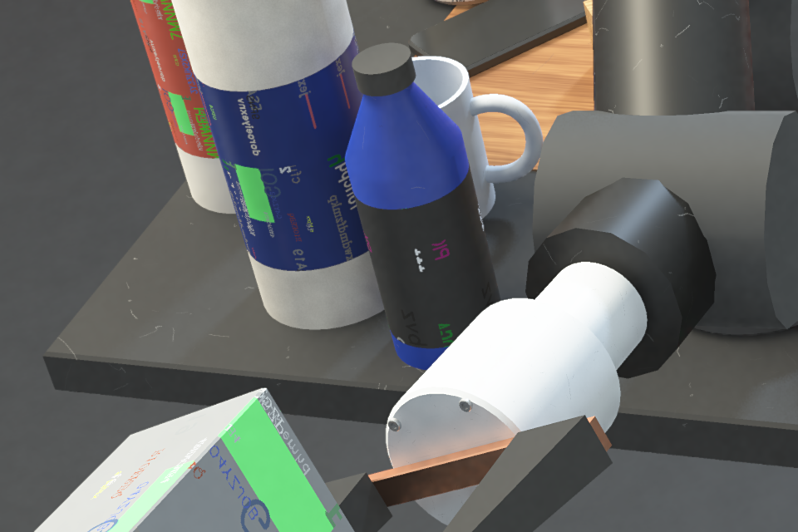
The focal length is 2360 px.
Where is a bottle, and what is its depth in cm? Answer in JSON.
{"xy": [416, 209], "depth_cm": 119.0}
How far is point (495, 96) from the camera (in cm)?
132.6
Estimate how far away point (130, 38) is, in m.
3.73
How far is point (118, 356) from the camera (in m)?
1.32
